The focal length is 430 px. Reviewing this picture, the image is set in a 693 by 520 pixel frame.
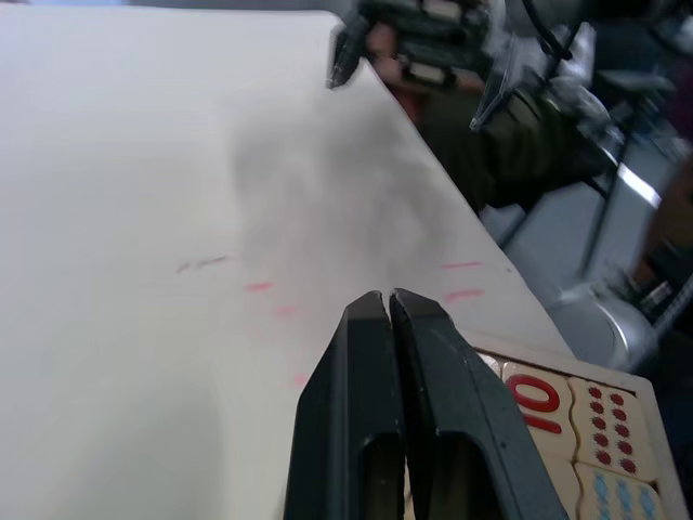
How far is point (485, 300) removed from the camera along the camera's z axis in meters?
0.215

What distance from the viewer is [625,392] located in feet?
0.595

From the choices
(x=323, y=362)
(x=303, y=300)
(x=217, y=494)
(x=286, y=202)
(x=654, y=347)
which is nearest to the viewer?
(x=323, y=362)

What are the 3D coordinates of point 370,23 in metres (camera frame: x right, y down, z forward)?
(0.014, -0.138, 0.256)

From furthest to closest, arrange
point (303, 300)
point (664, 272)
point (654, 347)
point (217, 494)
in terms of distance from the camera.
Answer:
point (664, 272) → point (654, 347) → point (303, 300) → point (217, 494)

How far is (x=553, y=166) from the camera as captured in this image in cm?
89.5

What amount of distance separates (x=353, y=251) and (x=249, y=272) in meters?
0.056

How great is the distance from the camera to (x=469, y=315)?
8.14 inches

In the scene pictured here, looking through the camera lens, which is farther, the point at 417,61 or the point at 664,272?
the point at 664,272

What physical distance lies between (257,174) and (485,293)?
0.158 m

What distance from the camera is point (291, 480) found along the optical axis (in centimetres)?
5.8

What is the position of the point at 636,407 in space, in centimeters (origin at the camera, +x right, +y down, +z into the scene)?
(12.0, 6.4, 17.7)

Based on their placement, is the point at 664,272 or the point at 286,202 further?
the point at 664,272

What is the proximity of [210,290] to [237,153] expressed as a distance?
0.413 ft

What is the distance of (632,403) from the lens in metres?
0.178

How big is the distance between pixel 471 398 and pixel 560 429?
130mm

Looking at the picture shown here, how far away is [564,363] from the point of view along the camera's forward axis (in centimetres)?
19.0

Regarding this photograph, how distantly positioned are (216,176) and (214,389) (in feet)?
0.493

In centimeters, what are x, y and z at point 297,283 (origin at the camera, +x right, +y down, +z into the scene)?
(-2.5, 1.4, 21.2)

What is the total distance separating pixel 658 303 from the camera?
39.0cm

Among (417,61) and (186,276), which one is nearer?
(186,276)

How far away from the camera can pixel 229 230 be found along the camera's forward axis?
0.775 ft
